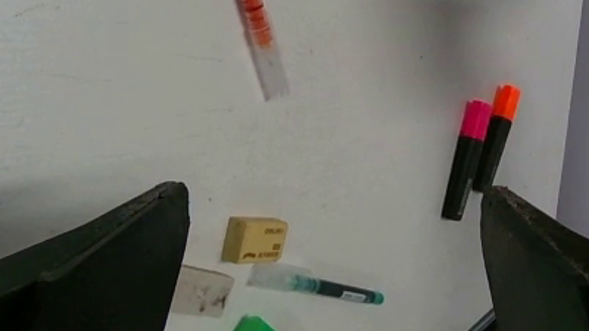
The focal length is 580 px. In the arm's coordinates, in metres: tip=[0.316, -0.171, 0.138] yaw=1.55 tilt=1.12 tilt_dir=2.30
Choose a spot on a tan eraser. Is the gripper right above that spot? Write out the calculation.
Tan eraser: pixel (254, 240)
Spot straight below the gripper: (67, 135)
Error right in the picture ≈ 0.083 m
Error up in the picture ≈ -0.069 m
Picture right, in the arm's axes = (cos(yaw), sin(yaw)) = (cos(1.55), sin(1.55)) = (0.021, 1.000)
Picture up, in the arm's axes = (-sin(yaw), cos(yaw)) = (-1.000, 0.021)
Move = error right * picture right + error up * picture up = 0.083 * (0.021, 1.000) + (-0.069) * (-1.000, 0.021) = (0.071, 0.082) m
Target = tip + move = (0.316, -0.171) + (0.071, 0.082) = (0.387, -0.089) m
Distance to move = sqrt(0.071^2 + 0.082^2) = 0.108 m
Lined up (within 0.02 m)? 0.108 >= 0.02, so no
